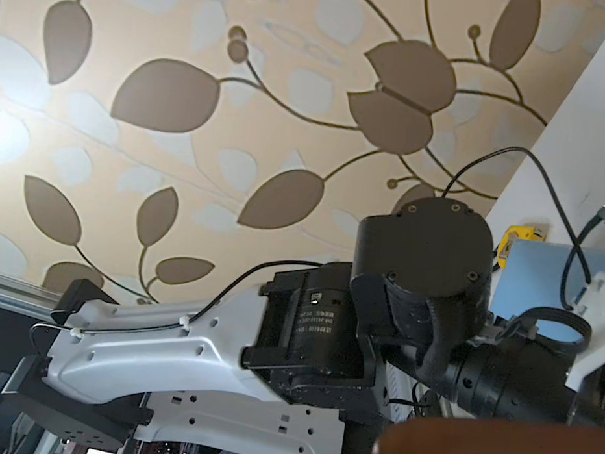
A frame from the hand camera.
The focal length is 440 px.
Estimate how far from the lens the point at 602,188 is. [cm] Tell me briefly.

Close to 40.9 cm.

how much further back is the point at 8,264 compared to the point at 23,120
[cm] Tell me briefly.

Estimated 14.3 cm.

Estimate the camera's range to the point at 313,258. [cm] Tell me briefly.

Estimated at 80.0 cm.

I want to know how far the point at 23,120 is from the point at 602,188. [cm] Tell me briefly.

About 78.3 cm apart.

